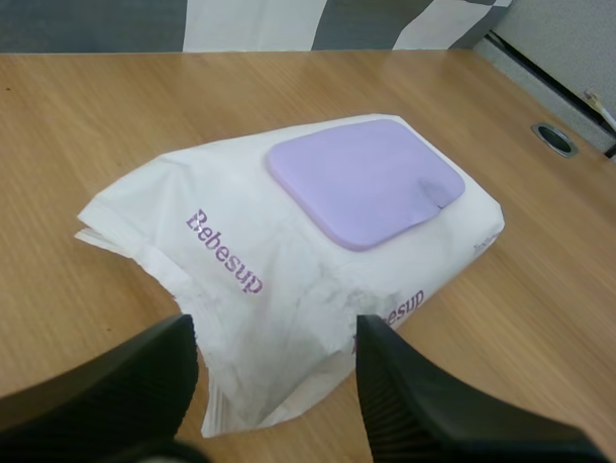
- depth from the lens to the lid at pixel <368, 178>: 18 cm.
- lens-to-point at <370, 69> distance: 44 cm.
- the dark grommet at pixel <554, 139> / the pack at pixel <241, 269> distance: 54 cm.
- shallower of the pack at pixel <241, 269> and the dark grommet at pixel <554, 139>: The pack.
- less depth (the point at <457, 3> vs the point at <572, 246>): The point at <572, 246>.
